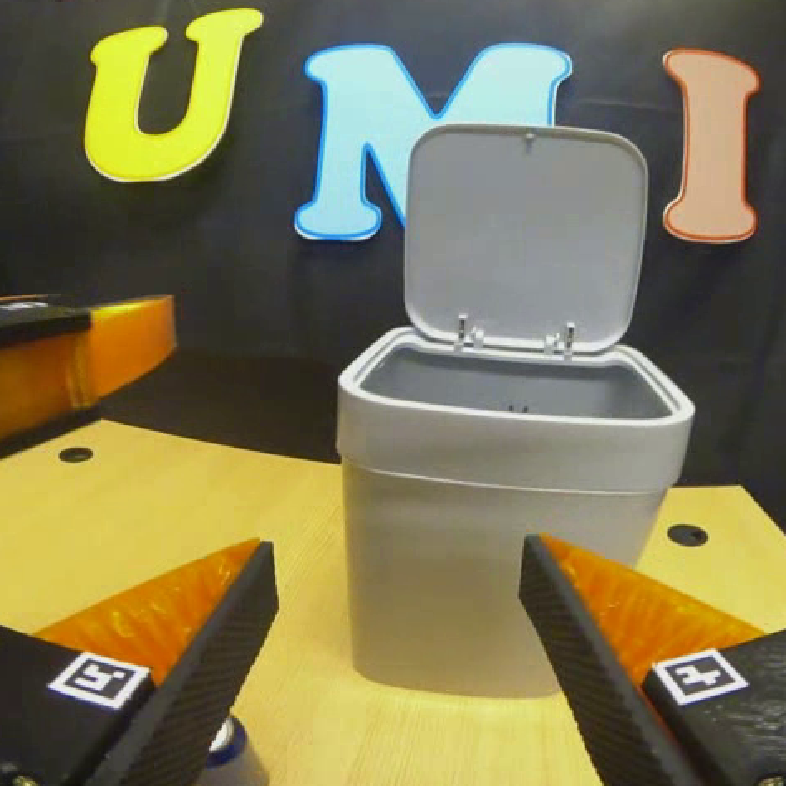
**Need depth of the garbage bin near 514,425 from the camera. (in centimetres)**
22.1 centimetres.

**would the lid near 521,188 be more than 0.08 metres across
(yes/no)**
Yes.

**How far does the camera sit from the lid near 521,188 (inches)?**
14.8 inches.

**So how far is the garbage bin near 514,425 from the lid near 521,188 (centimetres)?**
23.1 centimetres.

